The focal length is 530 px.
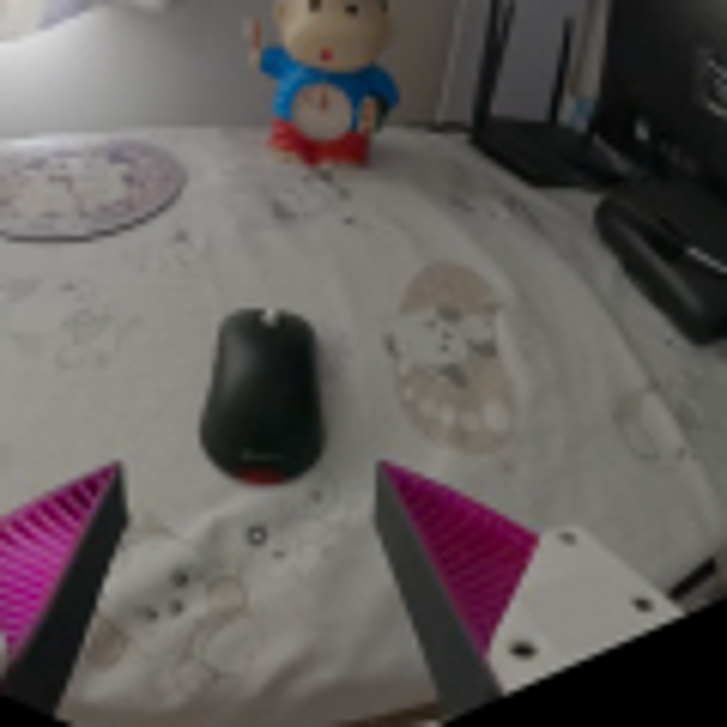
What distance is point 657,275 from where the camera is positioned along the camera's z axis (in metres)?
0.465

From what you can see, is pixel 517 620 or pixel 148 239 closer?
pixel 517 620

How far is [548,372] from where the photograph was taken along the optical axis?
384 mm

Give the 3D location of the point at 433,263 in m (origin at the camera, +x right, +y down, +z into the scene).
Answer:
(0.062, -0.085, 0.457)

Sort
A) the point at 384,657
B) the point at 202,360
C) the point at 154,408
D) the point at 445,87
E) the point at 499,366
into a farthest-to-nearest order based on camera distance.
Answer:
the point at 445,87, the point at 499,366, the point at 202,360, the point at 154,408, the point at 384,657

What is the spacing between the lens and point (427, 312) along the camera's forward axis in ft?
1.342

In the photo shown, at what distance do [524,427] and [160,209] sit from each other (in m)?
0.353

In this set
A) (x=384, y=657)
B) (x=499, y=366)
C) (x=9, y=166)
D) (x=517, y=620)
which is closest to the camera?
(x=517, y=620)

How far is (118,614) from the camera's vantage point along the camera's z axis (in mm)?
206

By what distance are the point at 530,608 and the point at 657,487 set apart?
0.297 m

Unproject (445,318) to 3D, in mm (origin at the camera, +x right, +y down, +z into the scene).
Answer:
(64, -33, 408)

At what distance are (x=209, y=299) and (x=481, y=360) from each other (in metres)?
0.203

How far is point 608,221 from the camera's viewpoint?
521 mm

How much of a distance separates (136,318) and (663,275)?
47.3 centimetres

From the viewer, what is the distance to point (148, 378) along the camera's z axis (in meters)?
0.307

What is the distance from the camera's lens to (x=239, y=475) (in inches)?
10.81

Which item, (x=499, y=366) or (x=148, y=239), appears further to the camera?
(x=148, y=239)

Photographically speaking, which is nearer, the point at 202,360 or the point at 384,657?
the point at 384,657

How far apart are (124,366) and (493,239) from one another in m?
0.366

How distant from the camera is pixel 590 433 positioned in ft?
1.148

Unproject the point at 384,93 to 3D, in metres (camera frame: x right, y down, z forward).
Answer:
(0.032, -0.278, 0.507)

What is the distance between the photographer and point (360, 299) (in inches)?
15.82

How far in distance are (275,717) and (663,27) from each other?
0.711 metres
